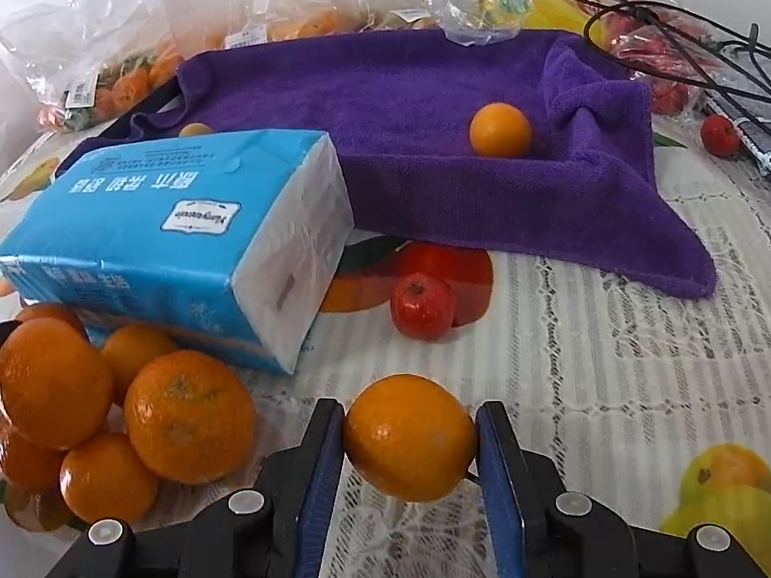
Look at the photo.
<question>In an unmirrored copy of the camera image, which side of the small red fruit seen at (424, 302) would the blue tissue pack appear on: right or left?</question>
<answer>left</answer>
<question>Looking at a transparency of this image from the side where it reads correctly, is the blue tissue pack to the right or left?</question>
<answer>left</answer>
